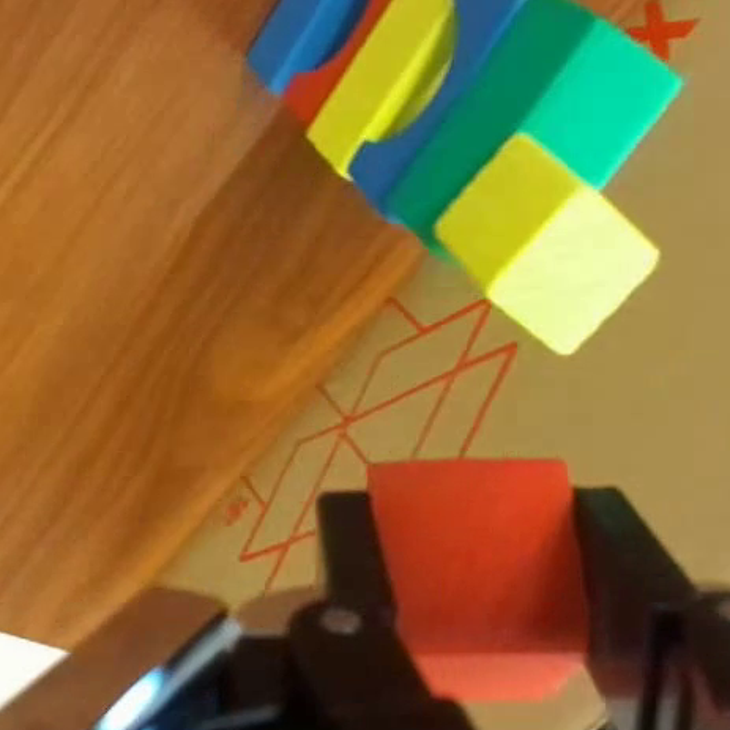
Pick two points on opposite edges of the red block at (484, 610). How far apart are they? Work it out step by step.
Physical size ≈ 3.5 cm
Edge pixels: (466, 460), (496, 702)
Apparent size = √((496 - 466)² + (702 - 460)²) = 244 px
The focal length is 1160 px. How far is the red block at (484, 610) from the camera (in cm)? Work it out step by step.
Depth = focal length × physical size / apparent size = 1160 × 3.5 / 244 = 16.6 cm
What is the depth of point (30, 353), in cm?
41.5
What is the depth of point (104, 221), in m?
0.392
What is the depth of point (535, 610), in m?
0.157
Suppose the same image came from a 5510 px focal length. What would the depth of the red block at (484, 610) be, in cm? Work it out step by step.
Depth = focal length × physical size / apparent size = 5510 × 3.5 / 244 = 79.0 cm
